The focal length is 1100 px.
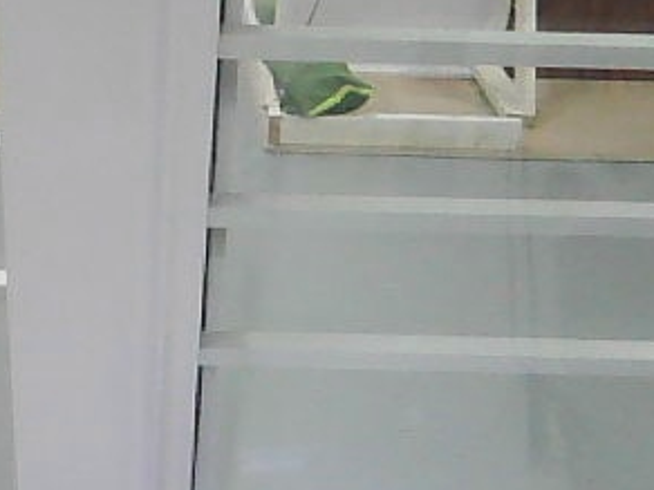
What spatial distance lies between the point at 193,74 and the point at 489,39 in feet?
0.397

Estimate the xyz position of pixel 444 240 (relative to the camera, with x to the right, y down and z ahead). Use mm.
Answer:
(50, -1, 491)

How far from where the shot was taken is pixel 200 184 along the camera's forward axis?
1.353 feet

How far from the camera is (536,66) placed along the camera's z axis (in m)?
0.442

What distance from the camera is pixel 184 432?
0.478 m

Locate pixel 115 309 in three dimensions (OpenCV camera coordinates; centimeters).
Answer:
(-8.7, 2.7, 45.1)

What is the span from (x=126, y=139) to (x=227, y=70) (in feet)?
0.169

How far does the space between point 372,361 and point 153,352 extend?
115 mm

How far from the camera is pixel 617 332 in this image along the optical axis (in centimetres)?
50.5

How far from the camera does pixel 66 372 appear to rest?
46.7 centimetres

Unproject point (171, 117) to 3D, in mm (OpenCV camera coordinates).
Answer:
(-56, -46, 402)

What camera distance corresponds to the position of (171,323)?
44.8cm

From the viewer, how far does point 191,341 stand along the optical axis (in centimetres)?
45.0

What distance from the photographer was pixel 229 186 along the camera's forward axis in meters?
0.454

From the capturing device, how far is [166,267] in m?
0.435

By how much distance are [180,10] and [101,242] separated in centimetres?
10.2
